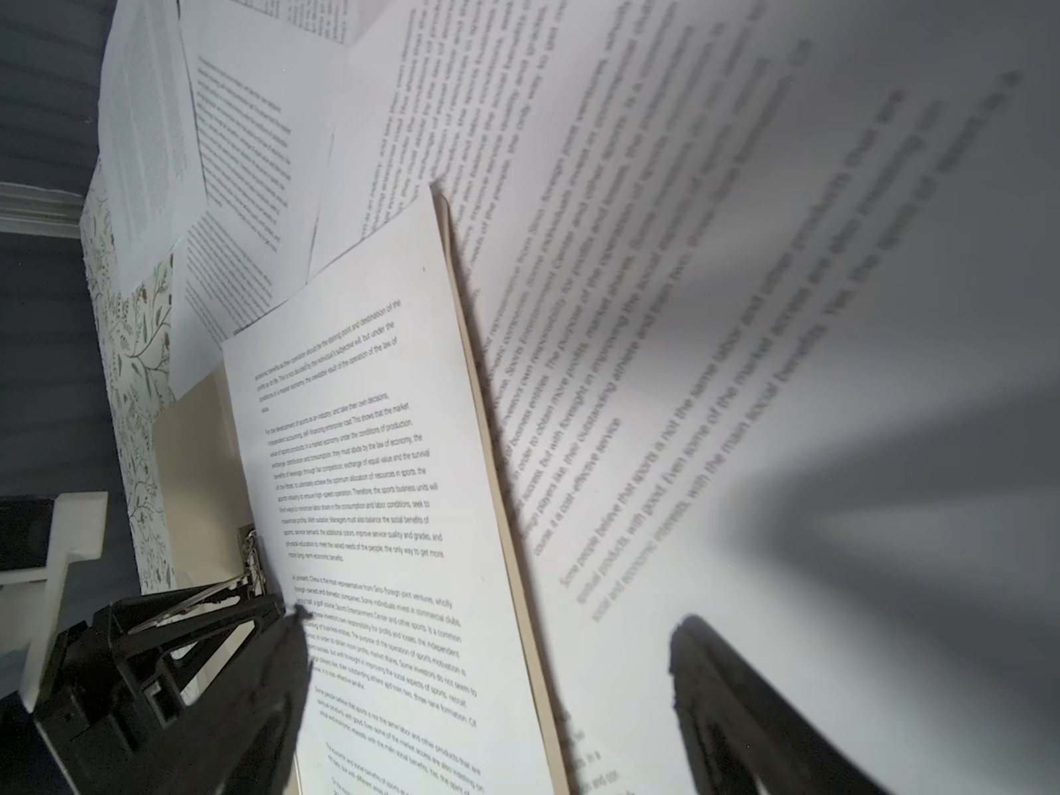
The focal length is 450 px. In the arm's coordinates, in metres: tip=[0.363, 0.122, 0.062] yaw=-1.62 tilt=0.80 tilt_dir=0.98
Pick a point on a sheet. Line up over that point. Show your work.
Sheet: at (803, 241)
Where the gripper would land: (600, 556)
Gap right in the image ~ 0.046 m
Gap up in the image ~ 0.078 m
Image right, in the arm's axes = (cos(yaw), sin(yaw)) = (cos(-1.62), sin(-1.62)) = (-0.049, -0.999)
Image up, in the arm's axes = (-sin(yaw), cos(yaw)) = (0.999, -0.049)
Move = gap right * image right + gap up * image up = 0.046 * (-0.049, -0.999) + 0.078 * (0.999, -0.049) = (0.076, -0.050) m
Target = tip + move = (0.363, 0.122) + (0.076, -0.050) = (0.439, 0.072) m
Length of the move = sqrt(0.076**2 + (-0.050)**2) = 0.091 m
Already lined up (within 0.02 m)? 0.091 >= 0.02, so no
